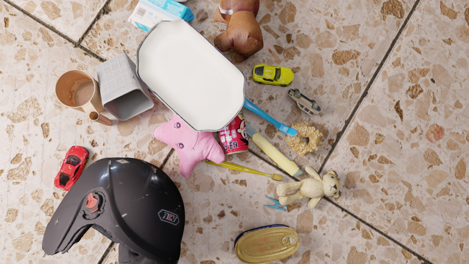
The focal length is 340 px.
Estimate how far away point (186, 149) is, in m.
0.74
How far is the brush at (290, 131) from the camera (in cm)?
80.3
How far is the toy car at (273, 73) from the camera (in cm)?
82.7
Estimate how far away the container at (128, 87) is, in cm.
75.9
